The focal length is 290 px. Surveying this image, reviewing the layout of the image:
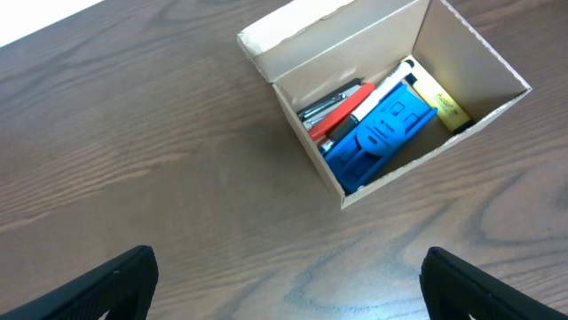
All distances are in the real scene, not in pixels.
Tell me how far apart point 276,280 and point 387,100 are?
25.2cm

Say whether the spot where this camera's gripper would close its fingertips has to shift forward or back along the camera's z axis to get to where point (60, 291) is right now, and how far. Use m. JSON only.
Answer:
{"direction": "back", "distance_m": 0.032}

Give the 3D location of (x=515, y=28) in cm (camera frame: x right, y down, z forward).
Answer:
(29.4, -16.9, 36.6)

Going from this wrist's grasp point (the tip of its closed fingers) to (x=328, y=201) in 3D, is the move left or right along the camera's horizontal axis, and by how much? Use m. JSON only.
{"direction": "right", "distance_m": 0.052}

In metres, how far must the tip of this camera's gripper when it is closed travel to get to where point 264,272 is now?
0.264

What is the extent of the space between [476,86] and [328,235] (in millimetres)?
224

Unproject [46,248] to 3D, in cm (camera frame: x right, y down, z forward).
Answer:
(-33.6, 12.3, 40.0)

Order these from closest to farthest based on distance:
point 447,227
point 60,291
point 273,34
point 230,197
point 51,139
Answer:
point 60,291
point 447,227
point 230,197
point 273,34
point 51,139

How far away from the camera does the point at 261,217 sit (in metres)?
0.357

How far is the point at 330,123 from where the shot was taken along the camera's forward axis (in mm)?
363

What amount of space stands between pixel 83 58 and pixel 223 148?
320 millimetres

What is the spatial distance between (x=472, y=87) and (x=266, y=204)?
0.264m

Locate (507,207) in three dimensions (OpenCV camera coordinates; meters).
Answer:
(0.241, 0.051, 0.312)

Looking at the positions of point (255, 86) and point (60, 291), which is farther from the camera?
point (255, 86)

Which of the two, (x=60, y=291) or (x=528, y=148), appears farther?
(x=528, y=148)

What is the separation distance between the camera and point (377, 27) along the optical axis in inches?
11.36

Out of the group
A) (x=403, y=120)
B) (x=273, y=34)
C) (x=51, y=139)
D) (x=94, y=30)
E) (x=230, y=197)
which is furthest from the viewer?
(x=94, y=30)

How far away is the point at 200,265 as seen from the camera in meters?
0.355

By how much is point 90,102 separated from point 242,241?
340 mm

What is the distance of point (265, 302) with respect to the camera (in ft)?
1.081

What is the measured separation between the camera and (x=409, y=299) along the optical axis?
30.5 cm

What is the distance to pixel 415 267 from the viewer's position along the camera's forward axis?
0.312m

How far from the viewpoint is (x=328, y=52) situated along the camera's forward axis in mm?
292

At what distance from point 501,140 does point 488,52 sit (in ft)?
0.407

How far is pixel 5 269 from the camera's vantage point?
0.402 m

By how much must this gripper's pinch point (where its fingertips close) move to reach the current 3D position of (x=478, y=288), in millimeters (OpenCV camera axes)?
(47, -3, -27)

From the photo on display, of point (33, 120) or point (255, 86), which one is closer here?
point (255, 86)
